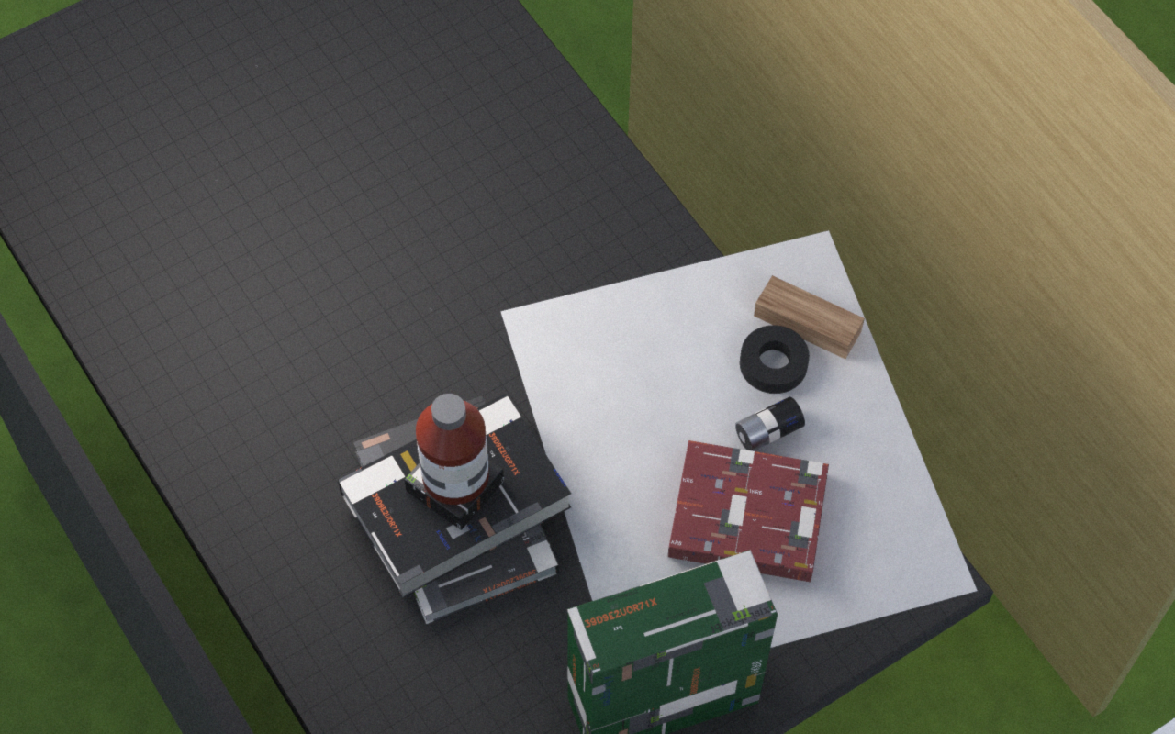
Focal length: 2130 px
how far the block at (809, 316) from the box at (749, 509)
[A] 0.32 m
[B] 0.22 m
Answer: B
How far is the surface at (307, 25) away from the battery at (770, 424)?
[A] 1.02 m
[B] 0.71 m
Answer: B
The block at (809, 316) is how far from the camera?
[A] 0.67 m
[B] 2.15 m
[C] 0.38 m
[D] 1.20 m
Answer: B
